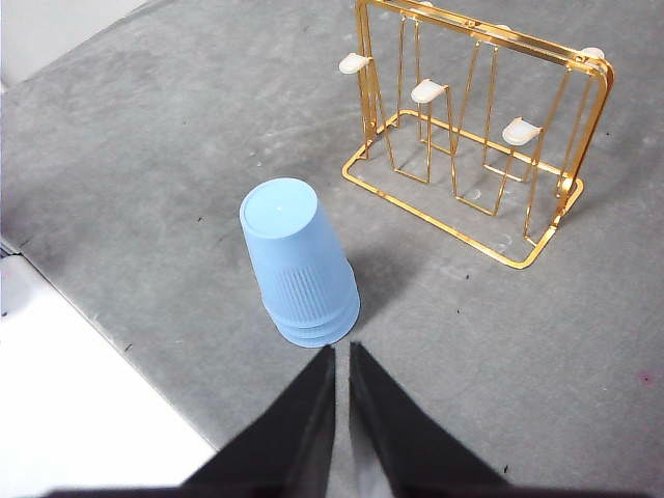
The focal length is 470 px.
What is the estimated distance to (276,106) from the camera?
627 millimetres

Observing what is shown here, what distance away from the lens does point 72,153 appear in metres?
0.635

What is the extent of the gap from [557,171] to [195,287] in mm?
395

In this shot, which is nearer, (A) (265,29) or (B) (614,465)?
(B) (614,465)

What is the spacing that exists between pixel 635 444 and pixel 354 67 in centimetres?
37.1

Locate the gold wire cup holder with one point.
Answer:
[477,136]

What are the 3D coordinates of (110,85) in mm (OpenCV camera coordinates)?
(-350, -247, 716)

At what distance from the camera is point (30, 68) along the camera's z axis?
52.02 inches

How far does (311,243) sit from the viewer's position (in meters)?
0.327

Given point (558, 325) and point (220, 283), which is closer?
point (558, 325)

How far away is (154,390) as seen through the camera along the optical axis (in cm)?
42.2

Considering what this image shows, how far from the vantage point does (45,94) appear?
0.729 meters

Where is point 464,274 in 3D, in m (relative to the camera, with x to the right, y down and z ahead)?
(0.117, 0.025, 0.441)

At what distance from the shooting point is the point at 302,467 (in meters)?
0.075

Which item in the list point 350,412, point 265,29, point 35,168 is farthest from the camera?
point 265,29

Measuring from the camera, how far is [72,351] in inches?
18.03

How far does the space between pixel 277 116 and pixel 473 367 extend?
1.321ft

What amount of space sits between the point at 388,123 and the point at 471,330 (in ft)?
0.925
